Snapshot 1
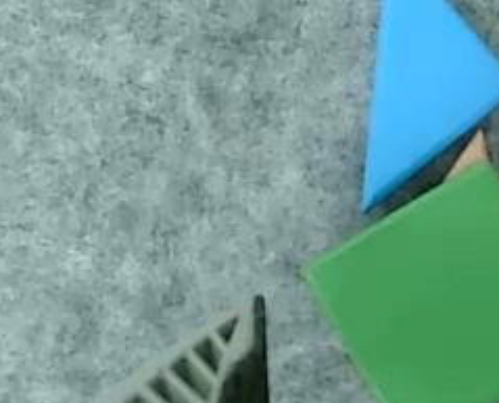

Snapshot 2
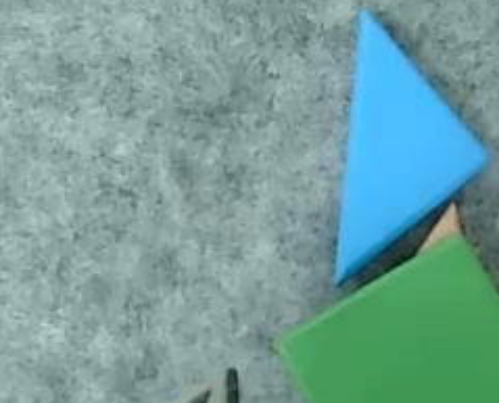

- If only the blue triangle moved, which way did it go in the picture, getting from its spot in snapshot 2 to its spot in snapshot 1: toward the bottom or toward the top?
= toward the top
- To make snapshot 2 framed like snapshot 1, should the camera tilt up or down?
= down
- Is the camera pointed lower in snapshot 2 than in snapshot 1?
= no
